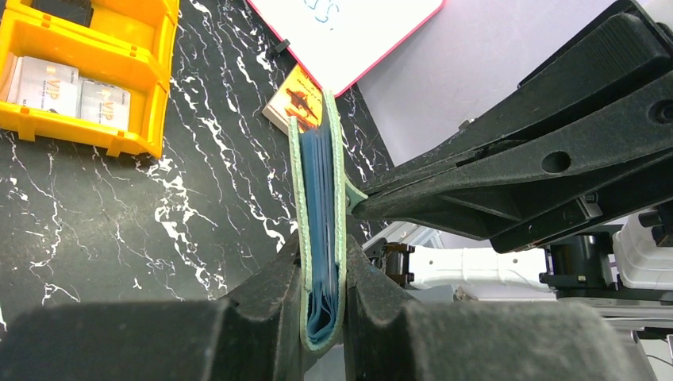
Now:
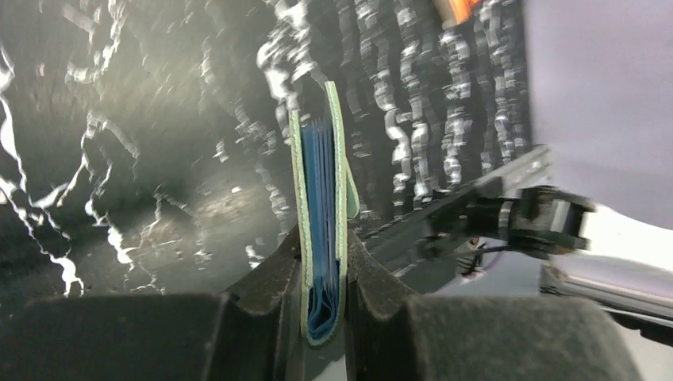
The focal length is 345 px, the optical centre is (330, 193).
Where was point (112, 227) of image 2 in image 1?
hidden
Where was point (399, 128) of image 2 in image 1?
[276, 228]
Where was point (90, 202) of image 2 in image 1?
hidden
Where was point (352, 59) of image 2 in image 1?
[226, 194]
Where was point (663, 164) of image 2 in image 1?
hidden
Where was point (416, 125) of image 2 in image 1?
[291, 222]
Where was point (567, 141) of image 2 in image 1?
hidden
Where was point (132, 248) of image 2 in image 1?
hidden
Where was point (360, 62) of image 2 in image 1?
[233, 195]
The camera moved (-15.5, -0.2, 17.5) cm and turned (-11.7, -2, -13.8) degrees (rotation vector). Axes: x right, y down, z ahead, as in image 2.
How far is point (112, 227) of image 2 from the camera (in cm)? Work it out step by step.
Same point in image 1: hidden, so can't triangulate
Depth ~ 24.8 cm
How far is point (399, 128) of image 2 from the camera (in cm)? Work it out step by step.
Same point in image 1: (276, 228)
Lens distortion: small
Without the rotation = (276, 228) rotated by (11.7, 2, 13.8) degrees = (290, 146)
Shift in x = 290 - 399 = -109 px
Pixels from centre = 290 - 330 = -40 px
Depth = (focal length * move right - pixels from centre * move ahead) / shift = (345 * (-15.5) - (-40) * 17.5) / (-109) = (-5347.5 - (-700)) / (-109) = -4647.5 / (-109) = 42.6 cm
